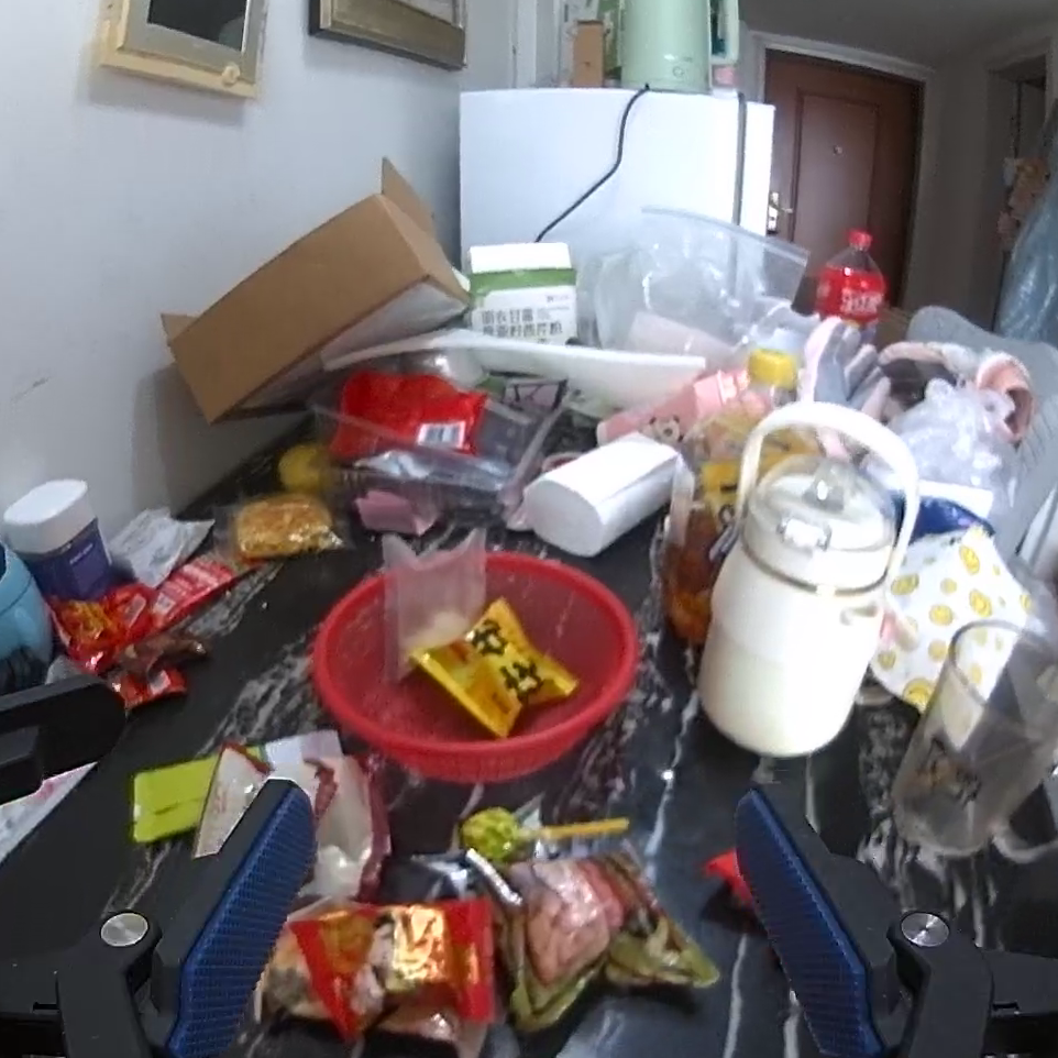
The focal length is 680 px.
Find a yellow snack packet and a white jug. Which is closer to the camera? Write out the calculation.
Yellow snack packet: at (496, 676), depth ≈ 37.9 cm
White jug: at (798, 616), depth ≈ 31.2 cm
Depths: 31.2 < 37.9
Closer to the camera: white jug
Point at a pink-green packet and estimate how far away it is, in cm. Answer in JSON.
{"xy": [595, 929], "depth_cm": 23.6}
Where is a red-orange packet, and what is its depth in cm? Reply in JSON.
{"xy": [392, 962], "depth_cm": 22.6}
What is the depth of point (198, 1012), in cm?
6.5
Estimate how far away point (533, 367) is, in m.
0.692
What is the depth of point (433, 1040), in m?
0.242
